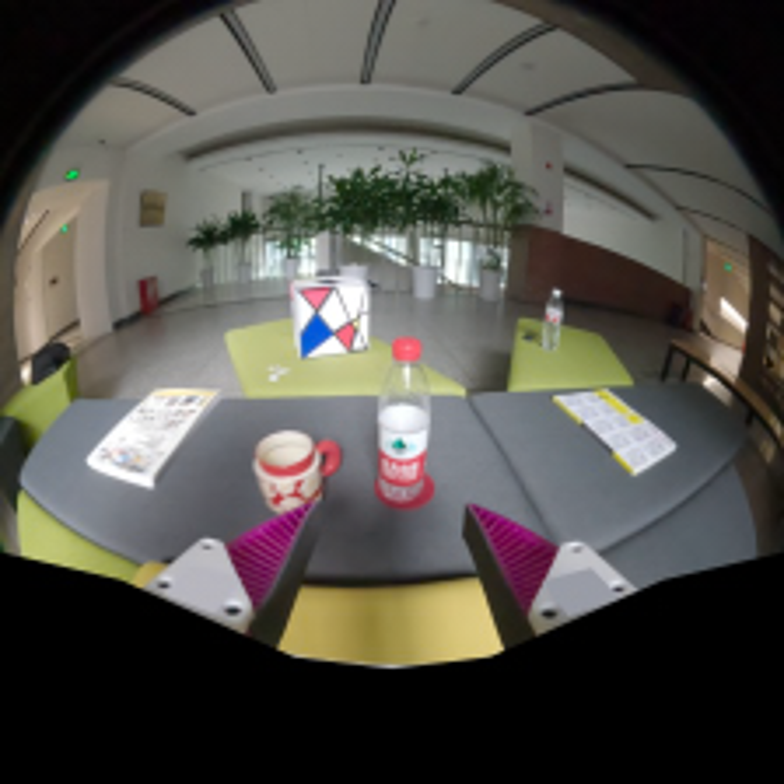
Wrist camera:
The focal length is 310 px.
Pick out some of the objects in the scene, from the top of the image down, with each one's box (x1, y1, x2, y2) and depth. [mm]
1. green potted plant: [322, 168, 396, 280]; 3000 mm
2. green potted plant: [413, 172, 466, 298]; 3252 mm
3. green potted plant: [262, 189, 322, 280]; 5072 mm
4. green potted plant: [186, 217, 220, 290]; 4720 mm
5. red fire extinguisher box: [140, 276, 158, 315]; 3469 mm
6. colorful geometric paper bag: [290, 276, 371, 357]; 829 mm
7. plastic water bottle: [542, 290, 564, 350]; 995 mm
8. plastic water bottle: [378, 336, 430, 508]; 346 mm
9. white booklet: [88, 388, 220, 486]; 461 mm
10. yellow and white booklet: [553, 388, 676, 476]; 511 mm
11. red and white mug: [252, 430, 343, 514]; 354 mm

